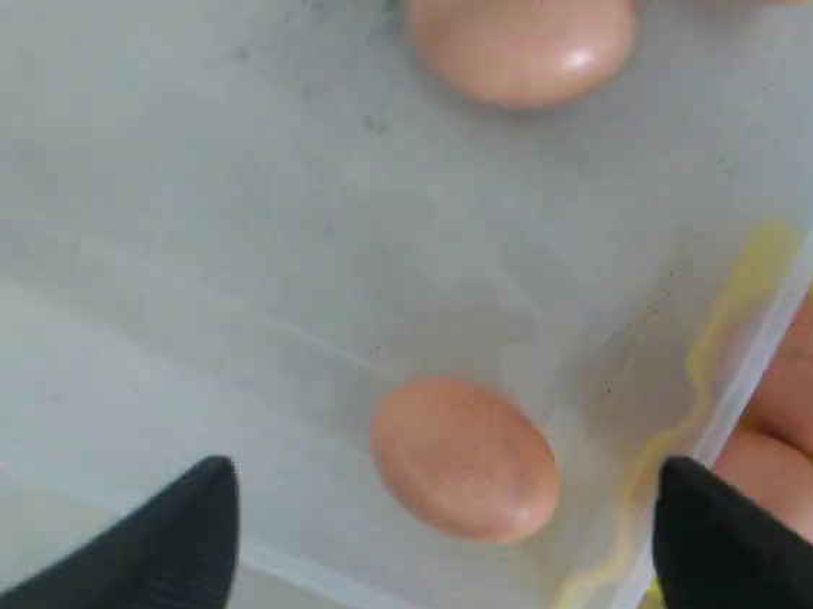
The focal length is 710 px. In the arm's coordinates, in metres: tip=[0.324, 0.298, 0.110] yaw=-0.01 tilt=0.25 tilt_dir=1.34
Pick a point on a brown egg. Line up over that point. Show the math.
Brown egg: pixel (464, 461)
Going straight down, the gripper lands at: (436, 390)
Error right in the picture ≈ 0.007 m
Error up in the picture ≈ -0.016 m
Picture right, in the arm's axes = (cos(yaw), sin(yaw)) = (cos(-0.01), sin(-0.01)) = (1.000, -0.010)
Picture up, in the arm's axes = (-sin(yaw), cos(yaw)) = (0.010, 1.000)
Move = error right × picture right + error up × picture up = 0.007 × (1.000, -0.010) + (-0.016) × (0.010, 1.000) = (0.007, -0.016) m
Goal = tip + move = (0.324, 0.298) + (0.007, -0.016) = (0.331, 0.282) m
Length of the move = √(0.007² + (-0.016)²) = 0.017 m
Lined up to begin with (within 0.02 m)? 0.017 < 0.02, so yes
